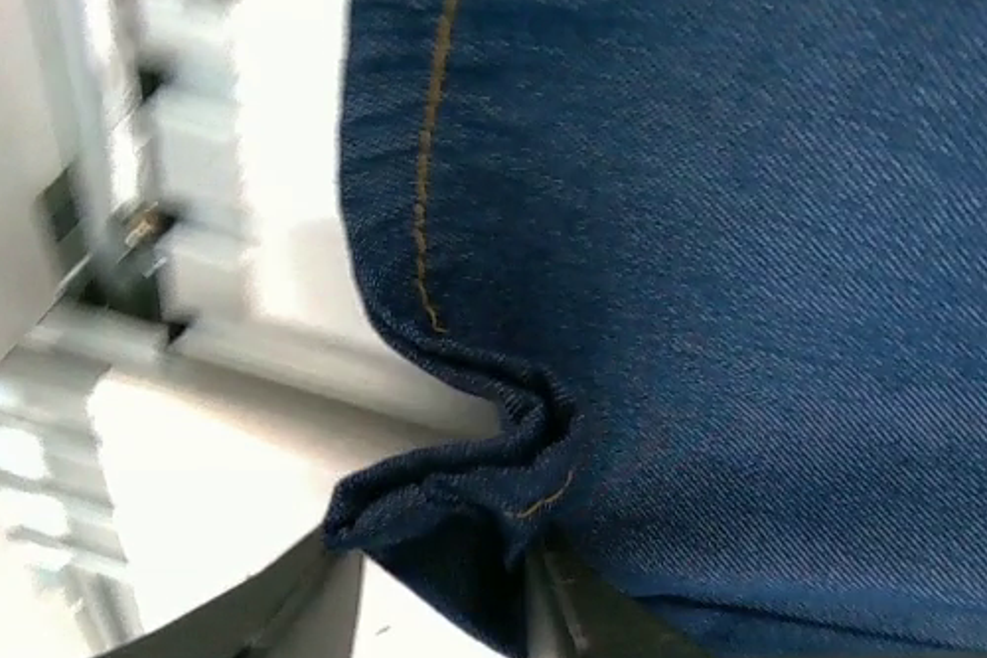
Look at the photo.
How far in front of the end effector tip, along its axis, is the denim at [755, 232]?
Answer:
1.3 cm
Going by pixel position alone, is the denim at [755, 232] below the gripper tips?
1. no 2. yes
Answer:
1
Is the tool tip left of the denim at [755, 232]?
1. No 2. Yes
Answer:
2
